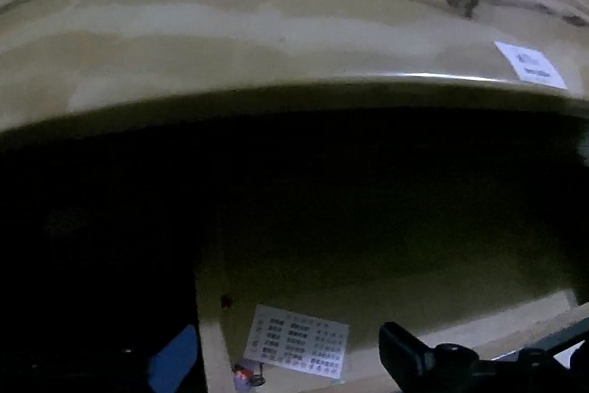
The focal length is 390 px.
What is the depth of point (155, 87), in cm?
12.7
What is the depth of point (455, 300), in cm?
37.4
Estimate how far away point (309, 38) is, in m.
0.149
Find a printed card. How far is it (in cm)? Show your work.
Position in the image: (296, 341)
Edges: (250, 331), (345, 353)
Size in the image = √((345 − 250)² + (353 − 331)²) = 98 px
True size ≈ 8.9 cm
Depth = focal length × true size ÷ size in the image = 390 × 8.9 ÷ 98 = 35.4 cm
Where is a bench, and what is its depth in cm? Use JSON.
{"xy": [296, 34], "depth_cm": 15.0}
